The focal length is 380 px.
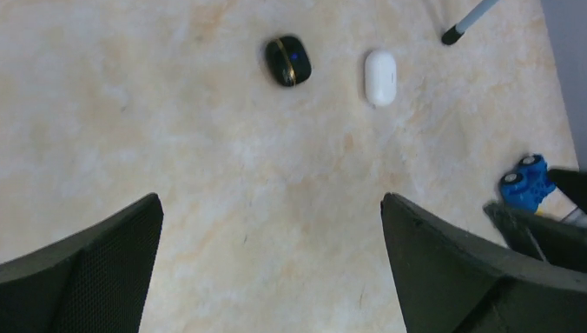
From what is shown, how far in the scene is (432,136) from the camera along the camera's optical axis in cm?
51.1

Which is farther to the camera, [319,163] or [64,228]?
[319,163]

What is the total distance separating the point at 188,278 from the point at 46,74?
22.7 cm

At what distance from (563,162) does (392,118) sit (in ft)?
1.22

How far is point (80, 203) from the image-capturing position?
1.057 ft

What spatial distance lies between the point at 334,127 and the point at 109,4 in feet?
0.86

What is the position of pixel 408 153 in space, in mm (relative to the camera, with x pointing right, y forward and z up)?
(147, 493, 17)

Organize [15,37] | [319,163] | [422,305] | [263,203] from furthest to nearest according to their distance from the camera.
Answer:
[319,163]
[263,203]
[15,37]
[422,305]

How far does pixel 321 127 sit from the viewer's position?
43.2 centimetres

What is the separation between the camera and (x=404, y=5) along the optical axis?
1.578 ft

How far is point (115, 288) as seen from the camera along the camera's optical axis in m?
0.10

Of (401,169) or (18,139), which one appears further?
(401,169)

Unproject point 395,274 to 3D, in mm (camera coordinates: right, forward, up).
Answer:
(35, 134, -38)

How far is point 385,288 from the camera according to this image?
48.4 centimetres

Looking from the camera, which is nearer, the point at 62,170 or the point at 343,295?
the point at 62,170

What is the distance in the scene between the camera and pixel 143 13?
13.35 inches

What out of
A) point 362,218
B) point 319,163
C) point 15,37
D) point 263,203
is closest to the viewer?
point 15,37

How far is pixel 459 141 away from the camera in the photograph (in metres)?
0.54

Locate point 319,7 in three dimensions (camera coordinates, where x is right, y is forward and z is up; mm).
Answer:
(30, 426, 182)

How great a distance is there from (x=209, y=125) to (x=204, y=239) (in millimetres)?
114

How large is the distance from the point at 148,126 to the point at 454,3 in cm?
44.2

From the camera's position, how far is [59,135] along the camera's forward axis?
0.31 metres

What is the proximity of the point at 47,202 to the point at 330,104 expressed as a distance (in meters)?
0.30
